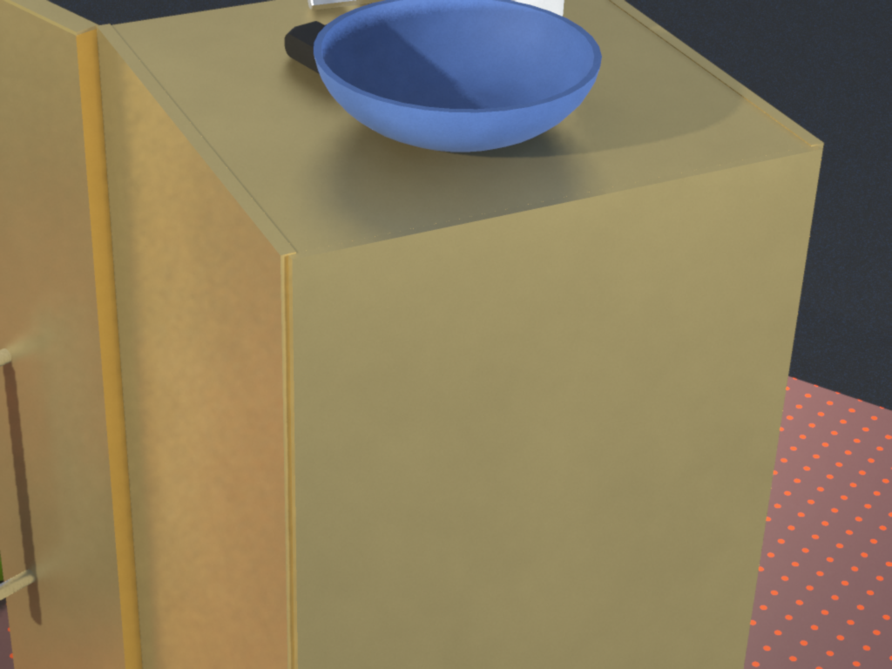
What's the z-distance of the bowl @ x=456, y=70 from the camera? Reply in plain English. That's 79.7 centimeters.
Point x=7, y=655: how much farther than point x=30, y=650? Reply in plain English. 20.8 centimeters, approximately.
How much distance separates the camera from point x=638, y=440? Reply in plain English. About 79.8 centimeters.
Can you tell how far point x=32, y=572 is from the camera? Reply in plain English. I'd say 106.7 centimeters.
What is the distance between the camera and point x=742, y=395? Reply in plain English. Looks like 81.2 centimeters.
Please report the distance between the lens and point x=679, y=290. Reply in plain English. Close to 76.5 centimeters.
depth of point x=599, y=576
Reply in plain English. The camera is 83.0 centimeters from point x=599, y=576.
